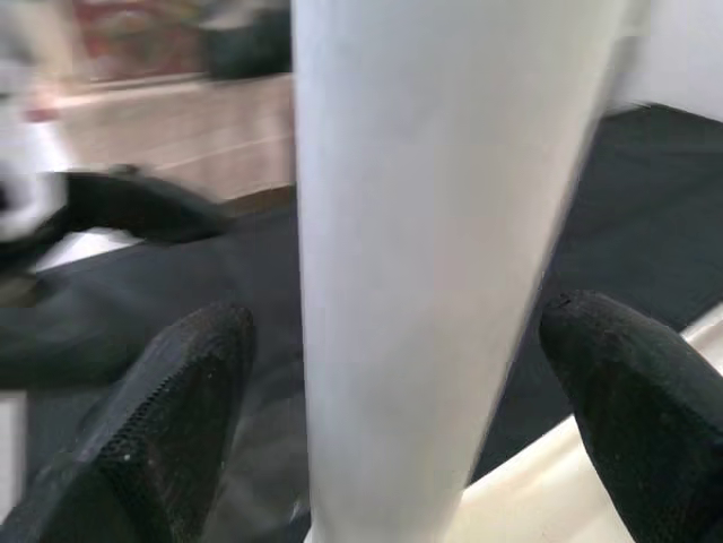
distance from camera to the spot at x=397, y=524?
about 9.4 cm
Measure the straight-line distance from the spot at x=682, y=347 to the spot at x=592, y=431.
about 2.0 cm
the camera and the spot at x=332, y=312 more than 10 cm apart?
no
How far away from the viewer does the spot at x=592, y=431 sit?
about 7.8 cm
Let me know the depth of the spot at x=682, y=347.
about 7.2 cm
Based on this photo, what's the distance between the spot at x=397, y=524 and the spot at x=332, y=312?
about 5.3 cm
